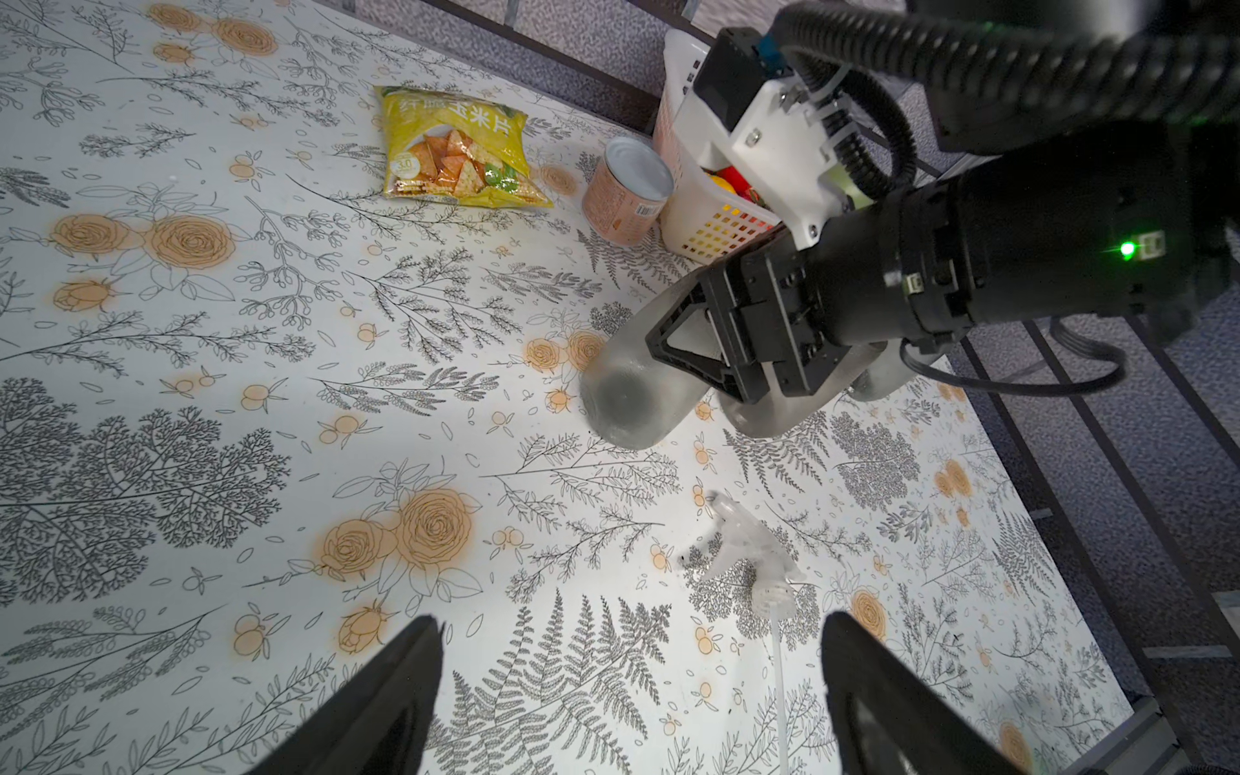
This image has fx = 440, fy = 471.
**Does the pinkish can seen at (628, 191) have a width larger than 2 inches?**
Yes

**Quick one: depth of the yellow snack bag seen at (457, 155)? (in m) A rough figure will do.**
0.34 metres

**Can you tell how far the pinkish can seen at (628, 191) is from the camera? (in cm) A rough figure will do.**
40 centimetres

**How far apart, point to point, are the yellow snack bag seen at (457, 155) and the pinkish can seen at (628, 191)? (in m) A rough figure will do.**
0.15 metres

